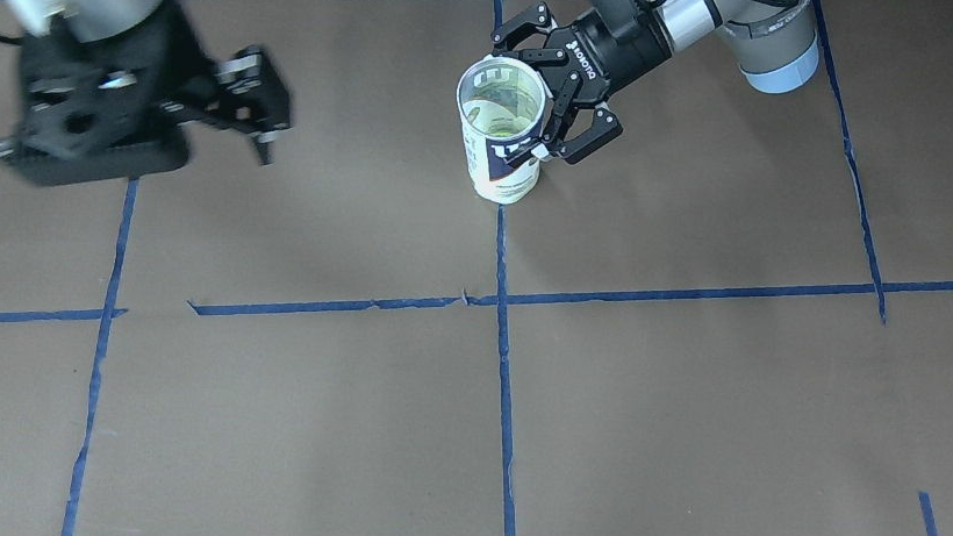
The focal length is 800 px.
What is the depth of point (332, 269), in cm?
83.9
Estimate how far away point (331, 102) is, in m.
0.92
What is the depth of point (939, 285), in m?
0.86
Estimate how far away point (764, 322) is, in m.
0.84
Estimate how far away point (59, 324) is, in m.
0.81
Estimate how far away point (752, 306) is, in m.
0.84
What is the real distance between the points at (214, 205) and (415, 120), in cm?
23.4
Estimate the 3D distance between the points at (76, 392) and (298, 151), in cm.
32.0
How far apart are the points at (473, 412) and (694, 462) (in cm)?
22.0
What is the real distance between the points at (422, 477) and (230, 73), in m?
0.43
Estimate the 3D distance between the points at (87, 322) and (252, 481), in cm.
24.1
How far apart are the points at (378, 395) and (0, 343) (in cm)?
37.7
